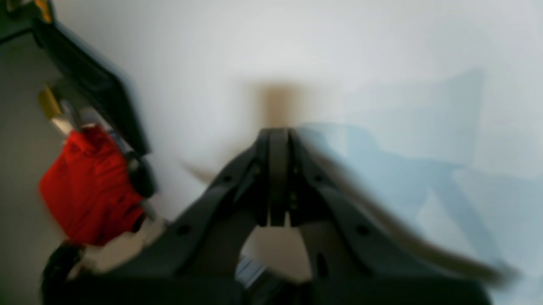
The range from the camera to pixel 272,98 is 126 millimetres.
Measured in 3D, the distance from pixel 325,48 to pixel 438,76 is 42 millimetres.
In camera coordinates, pixel 438,76 has a depth of 73 millimetres.
In this image, the depth of pixel 393,59 is roughly 80 millimetres.
Along the camera's viewing axis, pixel 404,67 is 78 millimetres out.
Relative to the camera, pixel 350,216 sits at a depth of 68 millimetres.
Pixel 325,48 is at a depth of 93 millimetres.
By my estimate, pixel 261,110 is 137 millimetres from the camera.
